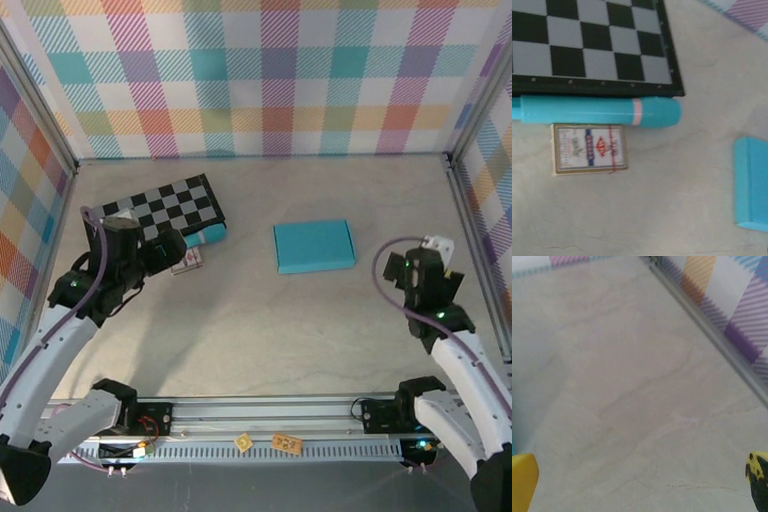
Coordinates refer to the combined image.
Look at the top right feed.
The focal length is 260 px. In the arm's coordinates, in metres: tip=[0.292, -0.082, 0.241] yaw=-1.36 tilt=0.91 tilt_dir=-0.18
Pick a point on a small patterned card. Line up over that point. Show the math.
Small patterned card: pixel (589, 149)
Going straight down, the gripper lands at: (545, 242)
Gap right in the picture: about 0.035 m
Gap up in the picture: about 0.102 m
Picture right, in the arm's axes = (cos(yaw), sin(yaw)) = (cos(-1.36), sin(-1.36)) = (0.209, -0.978)
Picture up, in the arm's axes = (-sin(yaw), cos(yaw)) = (0.978, 0.209)
Move = gap right * picture right + gap up * picture up = 0.035 * (0.209, -0.978) + 0.102 * (0.978, 0.209) = (0.107, -0.013) m
New position = tip + move = (0.292, -0.082) + (0.107, -0.013) = (0.399, -0.095) m
Distance to move = sqrt(0.107^2 + (-0.013)^2) = 0.108 m
Already lined up (within 0.02 m)? 0.108 >= 0.02, so no
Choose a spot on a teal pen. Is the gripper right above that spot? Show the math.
Teal pen: pixel (582, 109)
Going straight down, the gripper lands at: (545, 242)
Gap right in the picture: about 0.021 m
Gap up in the picture: about 0.145 m
Picture right, in the arm's axes = (cos(yaw), sin(yaw)) = (cos(-1.36), sin(-1.36)) = (0.209, -0.978)
Picture up, in the arm's axes = (-sin(yaw), cos(yaw)) = (0.978, 0.209)
Move = gap right * picture right + gap up * picture up = 0.021 * (0.209, -0.978) + 0.145 * (0.978, 0.209) = (0.146, 0.010) m
New position = tip + move = (0.292, -0.082) + (0.146, 0.010) = (0.438, -0.072) m
Distance to move = sqrt(0.146^2 + 0.010^2) = 0.146 m
Lined up (within 0.02 m)? 0.146 >= 0.02, so no
